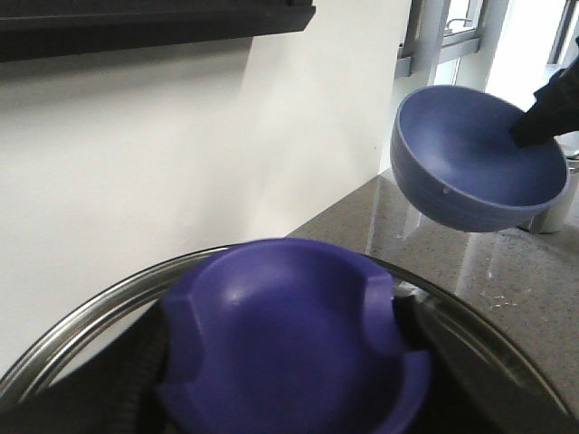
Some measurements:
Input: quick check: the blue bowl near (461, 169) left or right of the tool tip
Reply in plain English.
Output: Pretty sure it's right.
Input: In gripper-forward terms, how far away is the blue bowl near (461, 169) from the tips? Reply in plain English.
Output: 32.4 centimetres.
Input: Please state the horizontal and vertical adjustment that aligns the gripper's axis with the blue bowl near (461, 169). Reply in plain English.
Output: Go 17.4 centimetres to the right and 5.6 centimetres down.
